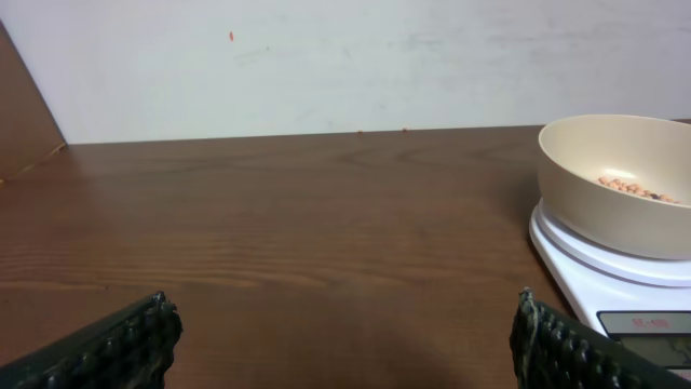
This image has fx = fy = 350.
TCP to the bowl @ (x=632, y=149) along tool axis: 263 mm
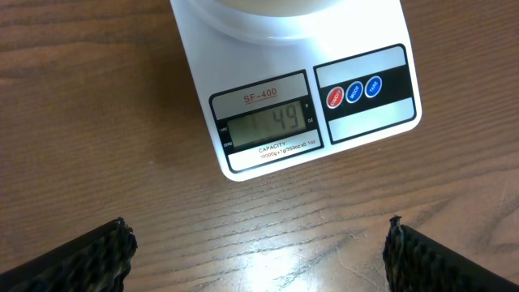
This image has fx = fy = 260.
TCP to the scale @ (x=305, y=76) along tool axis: 108 mm
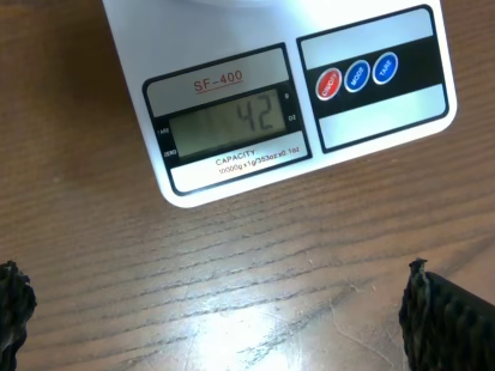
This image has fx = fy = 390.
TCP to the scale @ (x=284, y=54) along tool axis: 108 mm
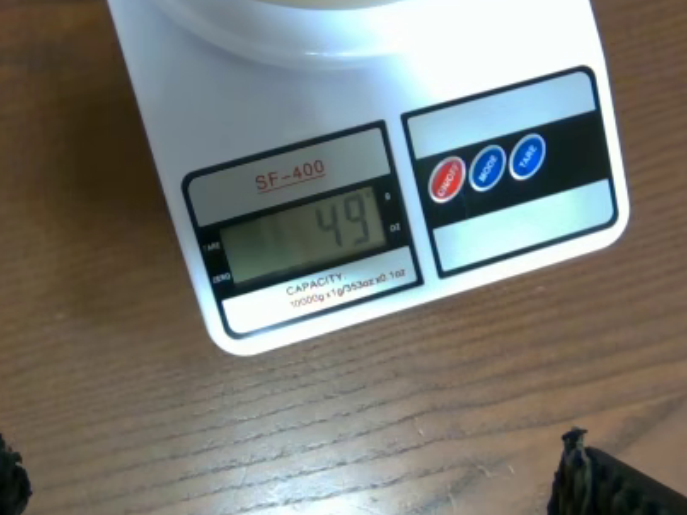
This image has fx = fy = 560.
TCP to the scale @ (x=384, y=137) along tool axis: 108 mm
